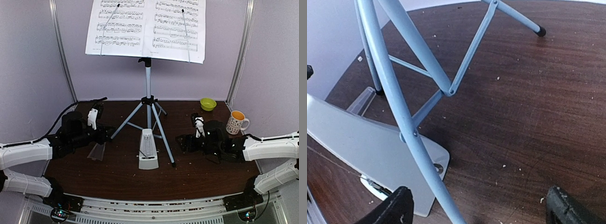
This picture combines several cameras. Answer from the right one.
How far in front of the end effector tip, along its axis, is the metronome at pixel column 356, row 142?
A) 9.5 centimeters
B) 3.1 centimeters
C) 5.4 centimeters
C)

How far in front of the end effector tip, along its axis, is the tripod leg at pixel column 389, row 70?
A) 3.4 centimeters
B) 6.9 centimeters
B)

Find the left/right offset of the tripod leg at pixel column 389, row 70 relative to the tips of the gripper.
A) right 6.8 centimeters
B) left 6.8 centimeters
B)

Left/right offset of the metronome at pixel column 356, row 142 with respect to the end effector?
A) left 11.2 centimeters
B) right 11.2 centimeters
A)

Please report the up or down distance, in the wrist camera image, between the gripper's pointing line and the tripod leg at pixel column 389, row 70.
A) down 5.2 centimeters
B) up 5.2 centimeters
B)

